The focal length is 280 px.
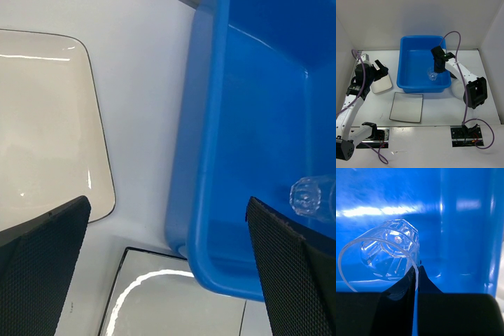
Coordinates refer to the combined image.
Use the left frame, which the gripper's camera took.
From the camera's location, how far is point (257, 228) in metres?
0.126

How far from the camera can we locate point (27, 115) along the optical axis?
1.172 feet

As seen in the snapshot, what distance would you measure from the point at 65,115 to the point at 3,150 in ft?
0.289

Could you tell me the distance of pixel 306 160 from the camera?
0.569 metres

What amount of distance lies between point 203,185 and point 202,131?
6.4 cm

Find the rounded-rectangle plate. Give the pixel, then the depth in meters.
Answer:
[24,126], 0.353 meters

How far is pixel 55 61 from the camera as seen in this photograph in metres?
0.386

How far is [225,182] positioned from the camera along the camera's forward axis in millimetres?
469

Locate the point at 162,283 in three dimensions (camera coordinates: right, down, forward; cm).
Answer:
(-0.7, 16.4, 39.0)

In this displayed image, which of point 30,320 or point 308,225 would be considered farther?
point 308,225

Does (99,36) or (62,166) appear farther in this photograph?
(99,36)

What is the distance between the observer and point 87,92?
397 millimetres

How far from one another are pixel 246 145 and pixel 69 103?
0.310 m

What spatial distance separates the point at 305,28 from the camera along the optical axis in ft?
1.733

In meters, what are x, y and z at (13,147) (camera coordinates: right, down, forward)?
(-0.191, -0.025, 0.343)

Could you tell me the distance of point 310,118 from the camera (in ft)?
1.948

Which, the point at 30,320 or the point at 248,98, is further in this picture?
the point at 248,98

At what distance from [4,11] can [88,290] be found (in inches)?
15.08
